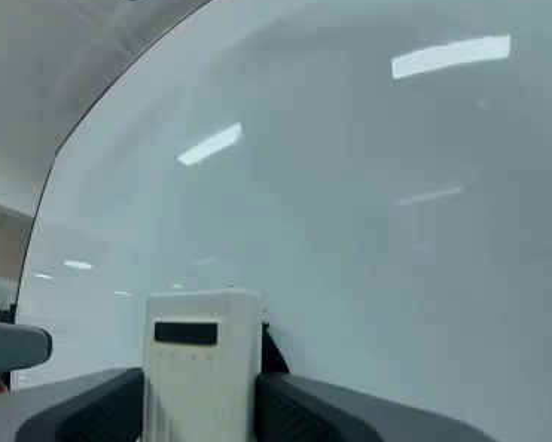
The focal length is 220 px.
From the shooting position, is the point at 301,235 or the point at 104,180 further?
the point at 104,180

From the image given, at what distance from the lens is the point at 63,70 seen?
1601mm

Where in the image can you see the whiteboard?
(393, 180)

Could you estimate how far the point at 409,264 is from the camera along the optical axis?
114 millimetres

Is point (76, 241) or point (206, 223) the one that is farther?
point (76, 241)

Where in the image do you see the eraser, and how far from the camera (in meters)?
(203, 410), 0.069 meters

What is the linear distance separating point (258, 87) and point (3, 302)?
811.4 centimetres

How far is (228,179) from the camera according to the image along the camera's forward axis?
0.18 metres

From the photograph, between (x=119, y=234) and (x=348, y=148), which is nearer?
(x=348, y=148)

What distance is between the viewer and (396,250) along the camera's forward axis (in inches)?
4.69

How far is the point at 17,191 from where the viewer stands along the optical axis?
1.35 m

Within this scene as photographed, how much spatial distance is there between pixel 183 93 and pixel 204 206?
6.91 inches

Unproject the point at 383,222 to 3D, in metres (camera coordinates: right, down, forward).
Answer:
(0.058, 0.000, 0.126)

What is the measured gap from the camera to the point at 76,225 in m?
0.28

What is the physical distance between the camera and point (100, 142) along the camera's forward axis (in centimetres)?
34.0

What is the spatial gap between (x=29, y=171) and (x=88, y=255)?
9.023 ft

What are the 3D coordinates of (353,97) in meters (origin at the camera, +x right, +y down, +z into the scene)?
(0.058, -0.087, 0.160)

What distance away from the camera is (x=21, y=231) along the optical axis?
3473mm

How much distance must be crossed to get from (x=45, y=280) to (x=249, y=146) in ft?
1.56
